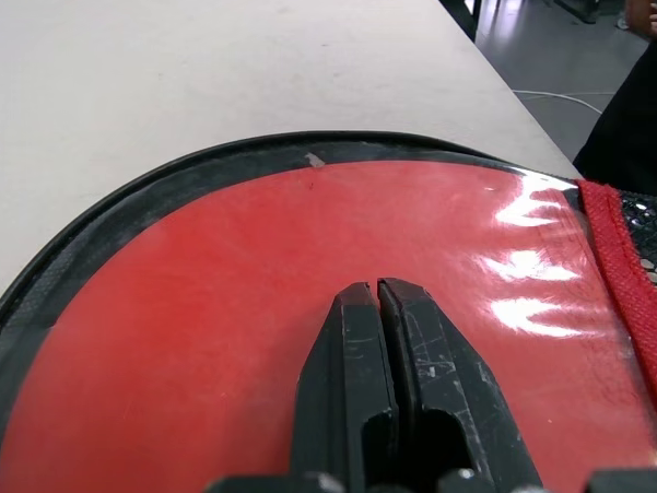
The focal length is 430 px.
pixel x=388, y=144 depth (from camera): 15.6cm
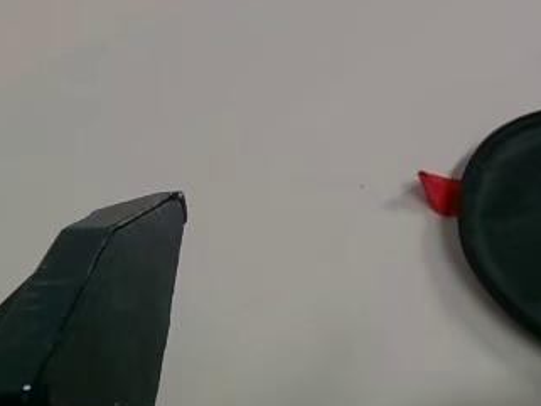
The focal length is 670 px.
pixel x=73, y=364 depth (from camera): 6.9cm
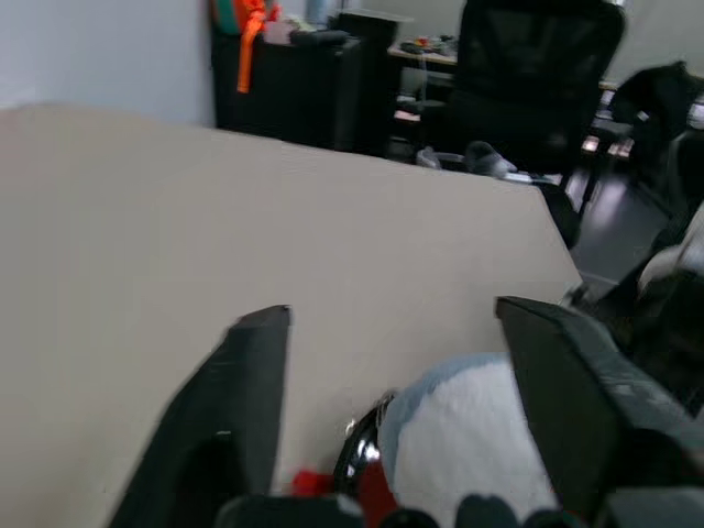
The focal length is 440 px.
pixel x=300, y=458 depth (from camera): 22.2cm
